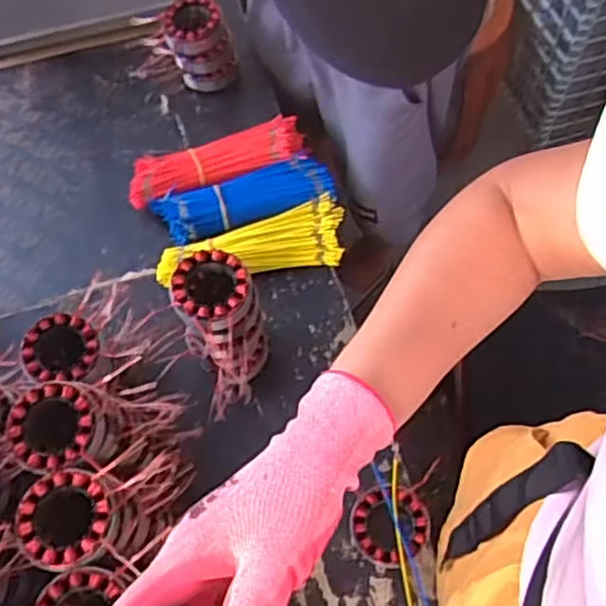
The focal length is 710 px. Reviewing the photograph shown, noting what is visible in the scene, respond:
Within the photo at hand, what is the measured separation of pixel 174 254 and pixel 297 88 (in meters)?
0.350

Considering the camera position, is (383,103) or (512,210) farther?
(383,103)

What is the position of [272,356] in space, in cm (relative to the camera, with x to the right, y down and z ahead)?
(-3.9, 6.9, 90.7)

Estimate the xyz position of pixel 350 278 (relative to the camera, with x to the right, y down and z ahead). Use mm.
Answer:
(95, -48, 1400)

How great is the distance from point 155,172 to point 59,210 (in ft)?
0.512

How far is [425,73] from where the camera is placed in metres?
0.869

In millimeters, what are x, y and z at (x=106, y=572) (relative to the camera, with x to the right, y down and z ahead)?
(-172, 236, 615)

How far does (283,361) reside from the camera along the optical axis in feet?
2.976

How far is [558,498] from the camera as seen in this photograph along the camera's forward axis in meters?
0.502

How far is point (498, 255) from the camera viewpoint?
40.3 cm

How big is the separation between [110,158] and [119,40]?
194 mm

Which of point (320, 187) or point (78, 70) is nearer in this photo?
point (320, 187)

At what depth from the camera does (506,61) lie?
1467 mm

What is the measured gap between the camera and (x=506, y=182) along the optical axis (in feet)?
1.374

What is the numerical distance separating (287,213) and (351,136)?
131 mm

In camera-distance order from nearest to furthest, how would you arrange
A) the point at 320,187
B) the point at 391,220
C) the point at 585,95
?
the point at 320,187
the point at 391,220
the point at 585,95

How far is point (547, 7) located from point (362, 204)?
58.4cm

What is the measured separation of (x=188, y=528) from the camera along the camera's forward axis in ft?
1.055

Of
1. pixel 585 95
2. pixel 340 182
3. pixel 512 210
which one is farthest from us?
pixel 585 95

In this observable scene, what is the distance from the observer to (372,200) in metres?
1.016

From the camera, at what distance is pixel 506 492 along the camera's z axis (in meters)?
0.581

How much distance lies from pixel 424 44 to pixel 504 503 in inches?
20.80

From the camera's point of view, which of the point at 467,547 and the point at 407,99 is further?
the point at 407,99
